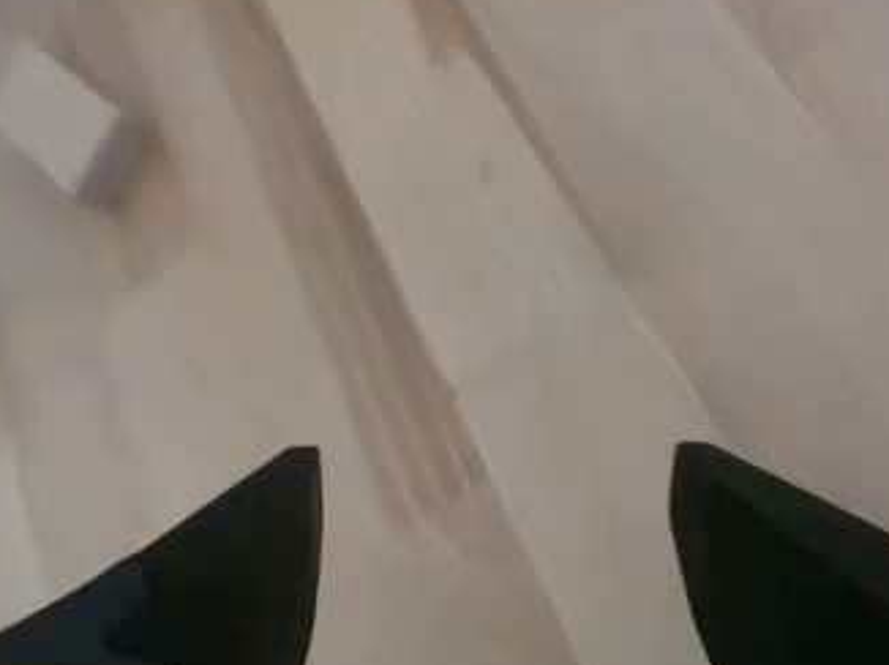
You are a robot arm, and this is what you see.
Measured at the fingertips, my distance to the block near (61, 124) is 8.3 inches.
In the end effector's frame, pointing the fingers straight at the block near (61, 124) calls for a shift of 4.5 inches left and 0.8 inches up.
